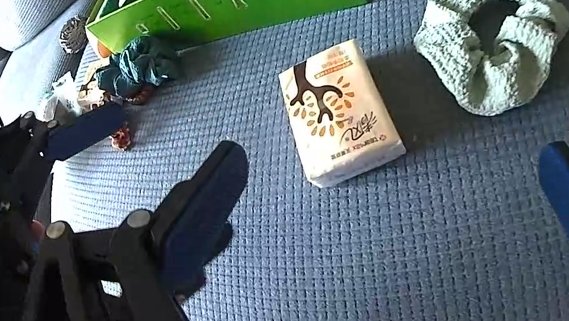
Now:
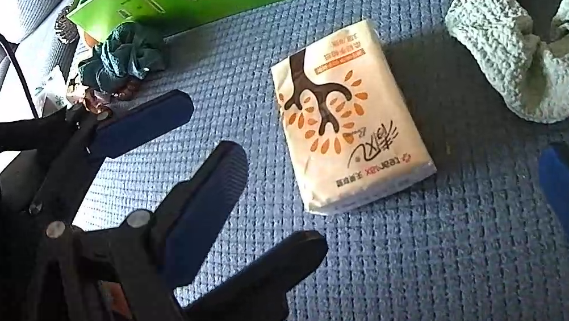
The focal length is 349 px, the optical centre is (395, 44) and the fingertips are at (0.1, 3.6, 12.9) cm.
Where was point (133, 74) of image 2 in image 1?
[150, 81]
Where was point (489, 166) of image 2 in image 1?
[446, 149]
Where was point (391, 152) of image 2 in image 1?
[371, 134]
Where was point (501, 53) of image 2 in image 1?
[453, 63]
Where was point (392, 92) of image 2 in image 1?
[372, 92]
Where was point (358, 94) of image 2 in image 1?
[347, 93]
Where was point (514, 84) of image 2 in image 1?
[462, 86]
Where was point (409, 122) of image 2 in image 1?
[385, 114]
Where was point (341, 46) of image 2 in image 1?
[334, 59]
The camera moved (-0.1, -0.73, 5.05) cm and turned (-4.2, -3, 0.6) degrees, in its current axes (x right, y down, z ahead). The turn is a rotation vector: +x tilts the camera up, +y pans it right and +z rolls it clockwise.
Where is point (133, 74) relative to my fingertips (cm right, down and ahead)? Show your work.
Match in image 1: (150, 81)
Lens distortion: too large to triangulate
Depth ≈ 20.1 cm
Right of the camera ≈ -19.1 cm
Down from the camera ≈ 2.2 cm
Offset = (right, down, depth) − fingertips = (-19.1, 2.2, 20.1) − (0.1, 3.6, 12.9) = (-19.2, -1.4, 7.2) cm
Would closing now pinch that exact spot? no
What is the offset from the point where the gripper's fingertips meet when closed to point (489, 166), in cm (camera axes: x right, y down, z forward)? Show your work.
Match in image 1: (446, 149)
Lens distortion: too large to triangulate
Depth ≈ 13.5 cm
Right of the camera ≈ 3.9 cm
Down from the camera ≈ 5.1 cm
Offset = (right, down, depth) − fingertips = (3.9, 5.1, 13.5) − (0.1, 3.6, 12.9) = (3.8, 1.5, 0.6) cm
Would closing now pinch that exact spot? maybe
